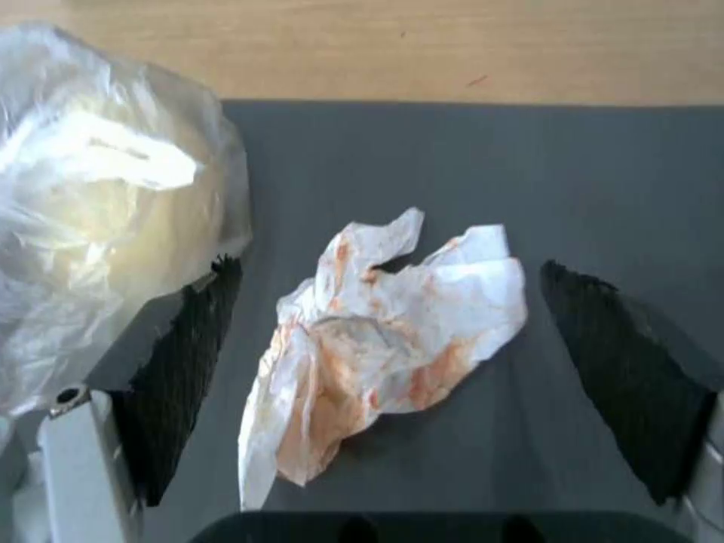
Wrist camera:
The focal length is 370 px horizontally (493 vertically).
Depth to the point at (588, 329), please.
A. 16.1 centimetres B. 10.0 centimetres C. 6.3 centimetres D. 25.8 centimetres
B
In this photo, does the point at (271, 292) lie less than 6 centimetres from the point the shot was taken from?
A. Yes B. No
B
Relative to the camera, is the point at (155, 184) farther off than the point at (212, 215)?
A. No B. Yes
A
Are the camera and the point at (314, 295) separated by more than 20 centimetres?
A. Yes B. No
B
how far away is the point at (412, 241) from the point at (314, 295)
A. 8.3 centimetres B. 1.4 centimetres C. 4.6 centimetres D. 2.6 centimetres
C
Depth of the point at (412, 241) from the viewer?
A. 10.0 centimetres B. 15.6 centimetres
B
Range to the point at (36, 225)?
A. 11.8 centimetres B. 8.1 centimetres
A
